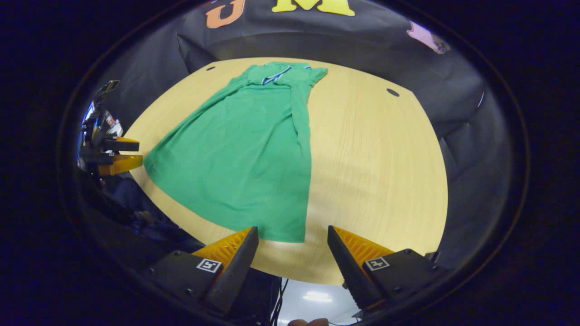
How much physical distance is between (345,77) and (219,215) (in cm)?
57.1

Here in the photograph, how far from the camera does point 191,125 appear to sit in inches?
10.36

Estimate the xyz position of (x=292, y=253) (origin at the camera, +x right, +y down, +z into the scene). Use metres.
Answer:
(0.002, 0.130, 0.160)

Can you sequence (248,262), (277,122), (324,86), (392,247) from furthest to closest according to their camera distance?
(324,86)
(277,122)
(392,247)
(248,262)

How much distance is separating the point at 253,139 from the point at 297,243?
0.199 metres

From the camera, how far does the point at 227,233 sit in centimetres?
17.3

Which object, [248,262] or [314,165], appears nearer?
[248,262]

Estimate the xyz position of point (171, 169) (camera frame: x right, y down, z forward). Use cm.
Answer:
(-23.5, 0.5, 21.5)

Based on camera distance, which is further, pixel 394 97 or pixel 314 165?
pixel 394 97

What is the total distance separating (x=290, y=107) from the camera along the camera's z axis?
27.9 centimetres

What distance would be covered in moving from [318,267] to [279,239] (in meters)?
0.071

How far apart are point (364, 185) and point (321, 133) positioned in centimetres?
12.8

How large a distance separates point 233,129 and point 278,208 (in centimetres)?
18.5

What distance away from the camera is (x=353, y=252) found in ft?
0.280

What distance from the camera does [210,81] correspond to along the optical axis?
39.4 centimetres

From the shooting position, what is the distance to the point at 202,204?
18.9 cm

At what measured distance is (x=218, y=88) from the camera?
0.351 metres

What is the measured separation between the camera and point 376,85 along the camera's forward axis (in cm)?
38.3

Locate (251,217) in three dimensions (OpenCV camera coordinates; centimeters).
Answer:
(-5.4, 7.9, 18.3)

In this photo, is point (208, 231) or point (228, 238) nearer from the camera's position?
point (228, 238)

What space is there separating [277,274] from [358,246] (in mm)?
126

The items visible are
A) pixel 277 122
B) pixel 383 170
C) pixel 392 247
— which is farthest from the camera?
pixel 277 122

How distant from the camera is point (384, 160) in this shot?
0.741 ft
